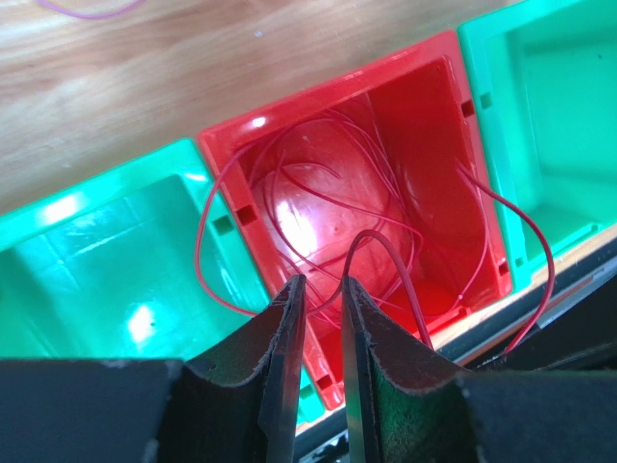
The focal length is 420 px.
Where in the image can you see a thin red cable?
(372, 233)

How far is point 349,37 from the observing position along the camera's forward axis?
242mm

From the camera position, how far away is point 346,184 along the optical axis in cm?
26.1

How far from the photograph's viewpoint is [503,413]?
0.098 ft

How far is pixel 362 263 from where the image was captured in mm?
277

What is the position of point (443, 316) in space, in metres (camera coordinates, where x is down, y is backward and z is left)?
(0.052, -0.253, -0.083)

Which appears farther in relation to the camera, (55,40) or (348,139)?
(348,139)

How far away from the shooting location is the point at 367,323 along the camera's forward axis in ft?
0.322

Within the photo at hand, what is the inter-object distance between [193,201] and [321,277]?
0.130 meters

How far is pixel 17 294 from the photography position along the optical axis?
0.694ft

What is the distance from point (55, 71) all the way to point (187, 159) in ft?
0.329

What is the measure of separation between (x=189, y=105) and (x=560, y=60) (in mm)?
229

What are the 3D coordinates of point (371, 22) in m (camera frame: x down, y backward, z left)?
(-0.123, -0.244, -0.037)

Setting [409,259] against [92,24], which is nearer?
[92,24]

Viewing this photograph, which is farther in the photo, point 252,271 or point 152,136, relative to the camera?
point 152,136

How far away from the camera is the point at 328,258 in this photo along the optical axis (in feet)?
0.881

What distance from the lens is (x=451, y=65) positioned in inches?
7.11

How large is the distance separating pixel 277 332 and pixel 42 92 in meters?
0.181
